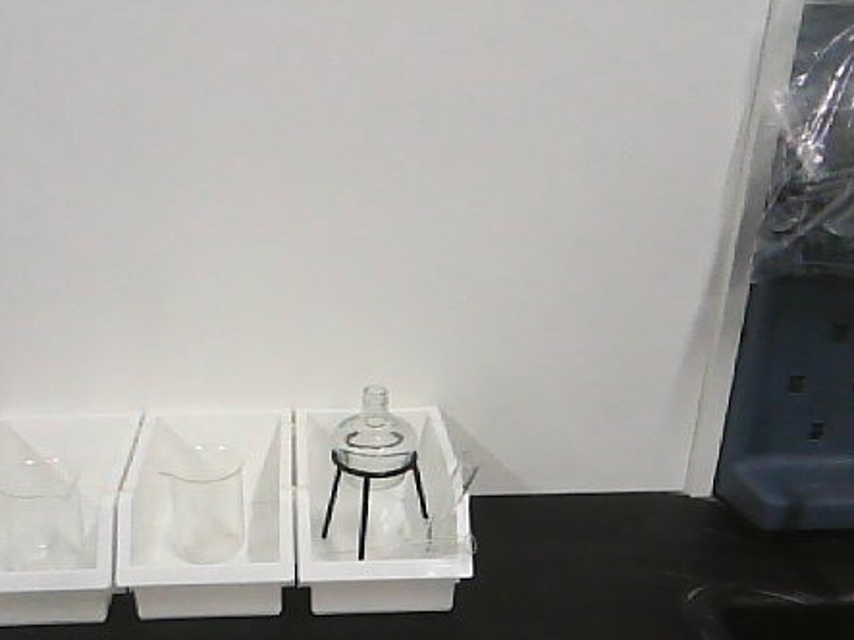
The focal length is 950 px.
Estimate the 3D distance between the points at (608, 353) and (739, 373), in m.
0.140
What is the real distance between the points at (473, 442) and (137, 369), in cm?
36.7
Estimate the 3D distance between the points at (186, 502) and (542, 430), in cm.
39.2
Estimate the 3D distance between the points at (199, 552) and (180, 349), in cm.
20.9
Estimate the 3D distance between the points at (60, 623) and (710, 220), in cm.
74.7
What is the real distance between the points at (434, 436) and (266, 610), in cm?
26.7
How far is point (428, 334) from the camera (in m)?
0.991
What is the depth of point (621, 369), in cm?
101.3
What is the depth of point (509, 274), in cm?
96.2
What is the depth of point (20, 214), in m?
0.924
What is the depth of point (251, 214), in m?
0.926
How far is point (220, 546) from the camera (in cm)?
94.8
